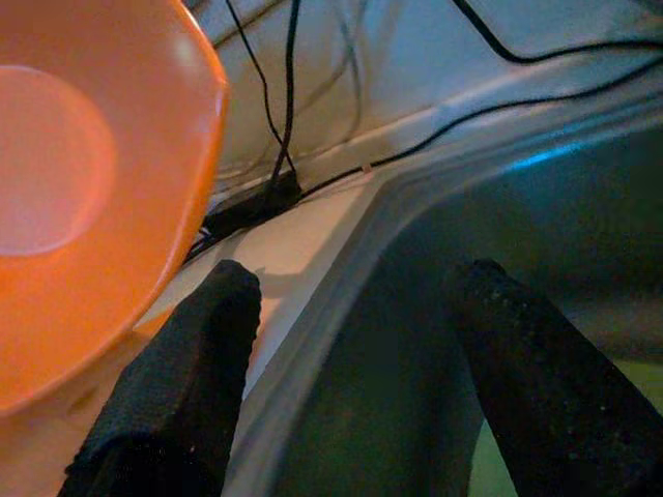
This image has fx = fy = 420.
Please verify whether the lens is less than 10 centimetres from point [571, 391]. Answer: Yes.
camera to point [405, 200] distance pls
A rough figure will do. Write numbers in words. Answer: Thirty-six centimetres.
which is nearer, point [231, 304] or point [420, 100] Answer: Point [231, 304].
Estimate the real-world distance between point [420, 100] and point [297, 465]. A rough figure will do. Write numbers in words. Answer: Thirty-five centimetres.
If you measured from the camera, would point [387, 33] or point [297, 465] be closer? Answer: Point [297, 465].
